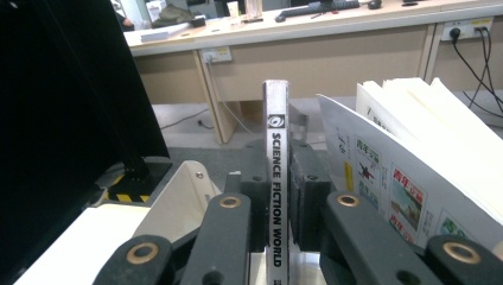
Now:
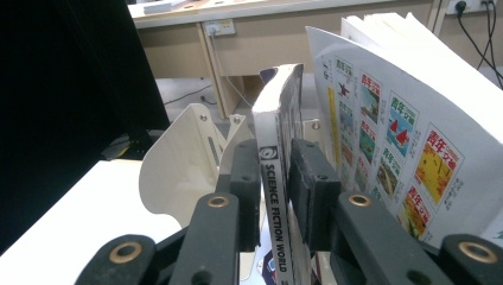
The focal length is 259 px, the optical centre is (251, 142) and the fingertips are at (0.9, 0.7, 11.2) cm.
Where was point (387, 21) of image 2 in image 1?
[412, 91]
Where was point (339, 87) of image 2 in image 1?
[360, 167]
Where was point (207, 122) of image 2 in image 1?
[203, 180]
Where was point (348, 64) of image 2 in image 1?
[373, 150]
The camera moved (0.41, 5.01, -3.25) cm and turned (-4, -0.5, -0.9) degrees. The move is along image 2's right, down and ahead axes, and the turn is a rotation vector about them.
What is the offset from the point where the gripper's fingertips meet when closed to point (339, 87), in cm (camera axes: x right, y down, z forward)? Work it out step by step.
Same point in image 1: (360, 167)
Lens distortion: small
Without the rotation = (360, 167) rotated by (4, 0.5, 0.9) degrees = (362, 151)
Disparity in y = 151 - 87 = 64 px
Pixels from centre = 151 - 142 = 9 px
Depth = (focal length * move down - pixels from centre * move ahead) / disparity = (259 * 5.01 - 9 * (-3.25)) / 64 = (1297.59 - (-29.25)) / 64 = 1326.84 / 64 = 20.7 cm
Right of the camera ≈ 7.2 cm
Down from the camera ≈ -4.5 cm
From the fingertips = (right, down, depth) - fingertips = (7.2, -4.5, 20.7) - (0.9, 0.7, 11.2) = (6.3, -5.2, 9.5) cm
If I closed now, would that point be between the fingertips? no
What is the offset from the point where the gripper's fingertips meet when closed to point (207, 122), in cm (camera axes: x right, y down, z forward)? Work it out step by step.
Same point in image 1: (203, 180)
Lens distortion: small
Without the rotation = (203, 180) rotated by (4, 0.5, 0.9) degrees = (205, 161)
Disparity in y = 161 - 122 = 39 px
Pixels from centre = 161 - 142 = 19 px
Depth = (focal length * move down - pixels from centre * move ahead) / disparity = (259 * 5.01 - 19 * (-3.25)) / 39 = (1297.59 - (-61.75)) / 39 = 1359.34 / 39 = 34.9 cm
Right of the camera = (x - centre x) * depth / focal length = (207 - 251) * 34.9 / 259 = -5.9 cm
Down from the camera = (y - centre y) * depth / focal length = (122 - 142) * 34.9 / 259 = -2.7 cm
From the fingertips = (right, down, depth) - fingertips = (-5.9, -2.7, 34.9) - (0.9, 0.7, 11.2) = (-6.8, -3.4, 23.7) cm
If I closed now, would that point be between the fingertips? no
